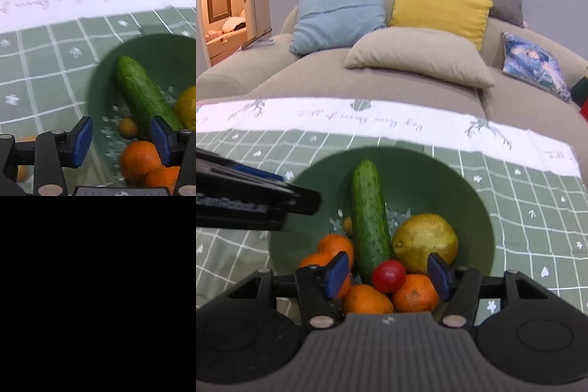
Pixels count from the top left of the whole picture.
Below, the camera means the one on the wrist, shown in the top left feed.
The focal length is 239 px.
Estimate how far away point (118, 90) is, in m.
0.250
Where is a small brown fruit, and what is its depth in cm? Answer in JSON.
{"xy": [128, 126], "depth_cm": 25.0}
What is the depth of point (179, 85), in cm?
28.9
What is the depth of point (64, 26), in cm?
35.4
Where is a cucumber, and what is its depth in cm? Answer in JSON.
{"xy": [146, 96], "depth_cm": 22.9}
